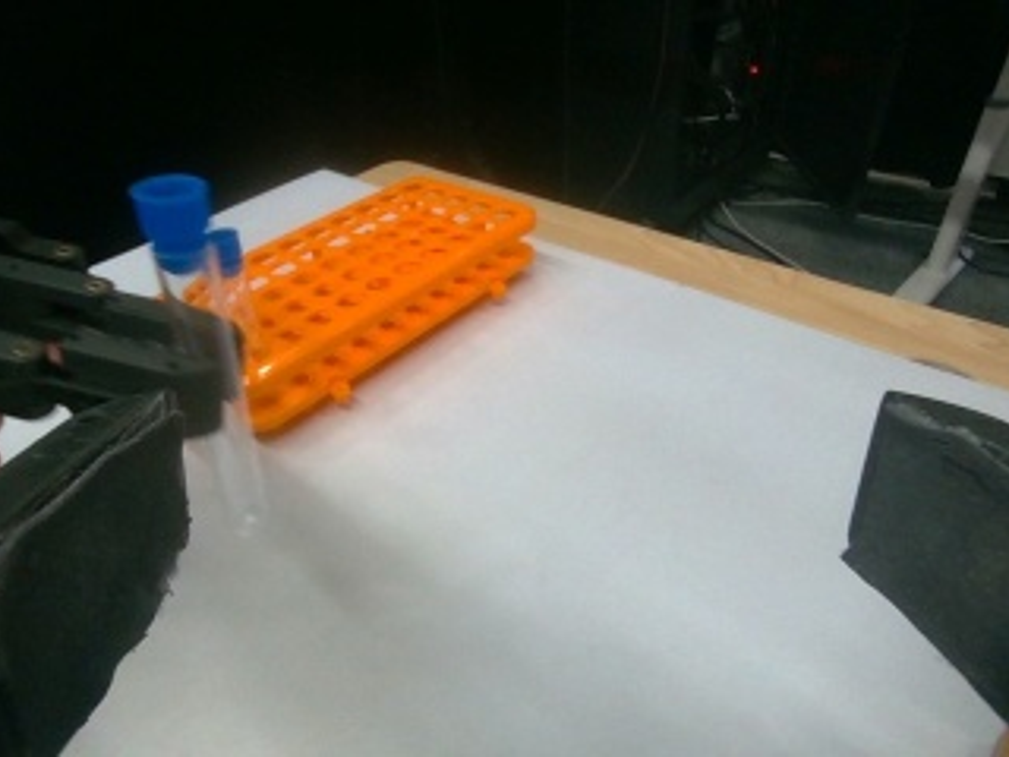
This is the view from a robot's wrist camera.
From the viewpoint of the camera, is the blue cap at (171, 203) to the right or left of the orange rack at (376, 272)?
[a] left
[b] right
[a] left
From this view, does the blue cap at (171, 203) appear wider than 1.4 inches?
[a] Yes
[b] No
[b] No
The orange rack at (376, 272) is staying where it is; to get the blue cap at (171, 203) there, must it go farther from the camera or closer to it?
[a] closer
[b] farther
[b] farther
